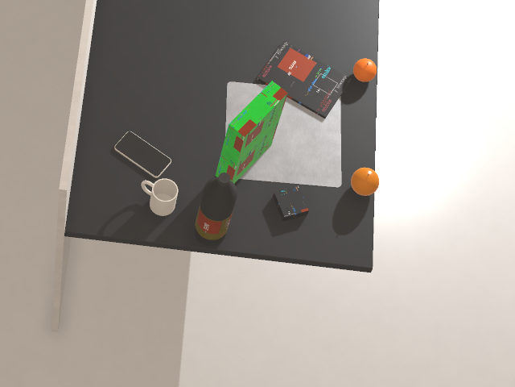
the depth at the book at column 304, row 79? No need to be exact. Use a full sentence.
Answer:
In this image, the depth of the book at column 304, row 79 is roughly 4.1 metres.
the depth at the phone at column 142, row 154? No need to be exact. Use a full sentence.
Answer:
In this image, the depth of the phone at column 142, row 154 is roughly 3.9 metres.
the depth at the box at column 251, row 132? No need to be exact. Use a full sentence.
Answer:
In this image, the depth of the box at column 251, row 132 is roughly 3.7 metres.
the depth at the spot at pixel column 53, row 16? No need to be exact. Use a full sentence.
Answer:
In this image, the depth of the spot at pixel column 53, row 16 is roughly 4.9 metres.
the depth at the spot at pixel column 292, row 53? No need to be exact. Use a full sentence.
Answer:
In this image, the depth of the spot at pixel column 292, row 53 is roughly 4.1 metres.
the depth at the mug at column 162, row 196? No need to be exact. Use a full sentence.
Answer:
In this image, the depth of the mug at column 162, row 196 is roughly 3.8 metres.
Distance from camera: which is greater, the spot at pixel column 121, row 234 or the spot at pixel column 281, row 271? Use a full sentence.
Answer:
Of the spot at pixel column 121, row 234 and the spot at pixel column 281, row 271, the one farther from the camera is the spot at pixel column 281, row 271.
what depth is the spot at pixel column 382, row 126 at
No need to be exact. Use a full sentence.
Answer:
The distance from the camera to the spot at pixel column 382, row 126 is 4.9 metres.
